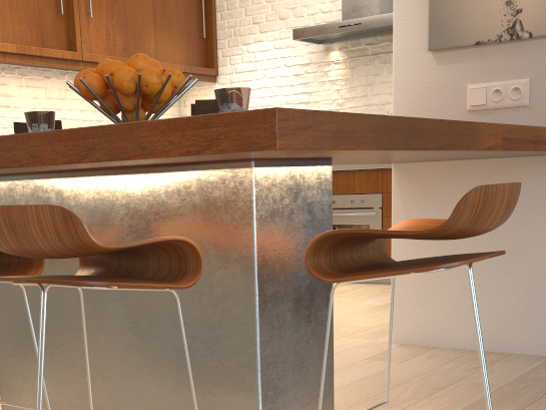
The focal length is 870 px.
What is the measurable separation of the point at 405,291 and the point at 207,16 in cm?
457

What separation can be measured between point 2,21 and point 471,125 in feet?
15.3

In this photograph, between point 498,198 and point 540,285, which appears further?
point 540,285

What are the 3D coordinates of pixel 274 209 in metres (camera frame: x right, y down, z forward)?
(0.00, 0.01, 2.20)

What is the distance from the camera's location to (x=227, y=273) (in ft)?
7.17

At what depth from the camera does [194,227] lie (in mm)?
2237

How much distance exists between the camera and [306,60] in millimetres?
7668

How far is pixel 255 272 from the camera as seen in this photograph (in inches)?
84.2

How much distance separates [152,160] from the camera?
193 centimetres

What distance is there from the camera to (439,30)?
4.08 meters

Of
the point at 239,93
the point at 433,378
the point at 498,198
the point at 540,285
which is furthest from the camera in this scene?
the point at 540,285

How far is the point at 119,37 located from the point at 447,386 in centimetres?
468

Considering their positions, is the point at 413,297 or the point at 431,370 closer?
the point at 431,370

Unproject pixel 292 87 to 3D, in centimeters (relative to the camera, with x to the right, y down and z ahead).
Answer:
(15, -95, 775)

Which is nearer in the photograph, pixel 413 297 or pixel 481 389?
pixel 481 389

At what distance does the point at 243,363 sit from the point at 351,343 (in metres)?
2.20

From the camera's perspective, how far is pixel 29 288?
260 cm

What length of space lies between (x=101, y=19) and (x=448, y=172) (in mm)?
3781

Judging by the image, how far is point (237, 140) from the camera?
1.66m

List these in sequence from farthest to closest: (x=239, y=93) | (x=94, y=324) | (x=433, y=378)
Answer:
(x=433, y=378) → (x=94, y=324) → (x=239, y=93)

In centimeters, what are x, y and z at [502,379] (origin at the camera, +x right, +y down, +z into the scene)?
(90, 68, 343)

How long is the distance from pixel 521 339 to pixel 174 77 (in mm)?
2162

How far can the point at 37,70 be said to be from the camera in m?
6.99
